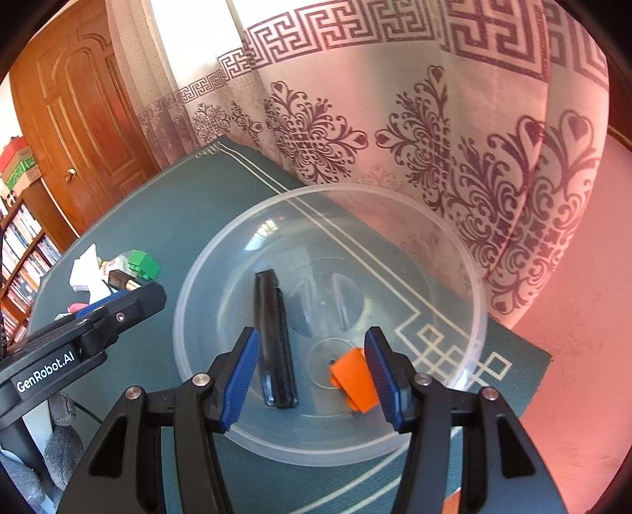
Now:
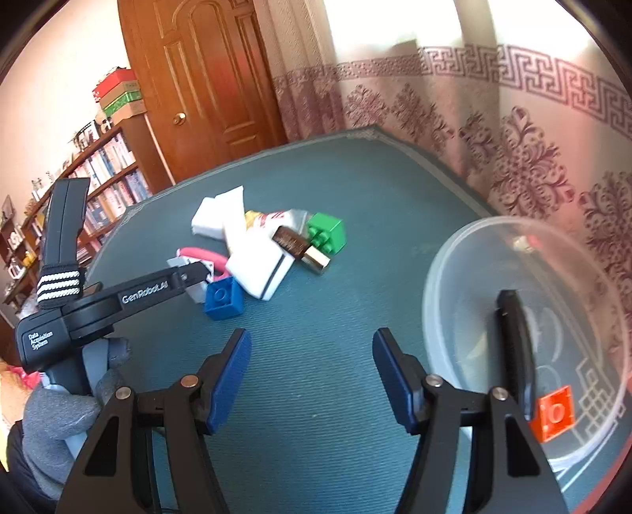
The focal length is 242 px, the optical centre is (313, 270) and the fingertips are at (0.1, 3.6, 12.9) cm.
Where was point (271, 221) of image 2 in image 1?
[108, 268]
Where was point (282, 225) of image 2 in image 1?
[112, 270]
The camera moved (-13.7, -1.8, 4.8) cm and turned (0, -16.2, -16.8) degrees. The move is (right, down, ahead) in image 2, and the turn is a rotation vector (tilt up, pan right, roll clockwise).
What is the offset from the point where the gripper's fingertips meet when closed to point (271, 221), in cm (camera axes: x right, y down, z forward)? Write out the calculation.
Match in image 1: (108, 268)
Lens distortion: too large to triangulate
Estimated depth ≈ 24.7 cm
Right of the camera = (x - centre x) · depth / focal length = (271 - 313) · 24.7 / 242 = -4.3 cm
Down from the camera = (y - centre y) · depth / focal length = (221 - 270) · 24.7 / 242 = -5.0 cm
Offset = (right, down, depth) - fingertips = (-4.3, -5.0, 24.7) - (0.1, 3.6, 12.9) = (-4.4, -8.6, 11.8) cm
Is that point where the fingertips would close? no
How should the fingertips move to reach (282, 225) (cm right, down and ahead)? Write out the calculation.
Match in image 1: (112, 270)
Lens distortion: too large to triangulate
Estimated depth ≈ 22.9 cm
Right of the camera = (x - centre x) · depth / focal length = (282 - 313) · 22.9 / 242 = -2.9 cm
Down from the camera = (y - centre y) · depth / focal length = (225 - 270) · 22.9 / 242 = -4.3 cm
Offset = (right, down, depth) - fingertips = (-2.9, -4.3, 22.9) - (0.1, 3.6, 12.9) = (-3.0, -7.9, 10.0) cm
Is that point where the fingertips would close? no
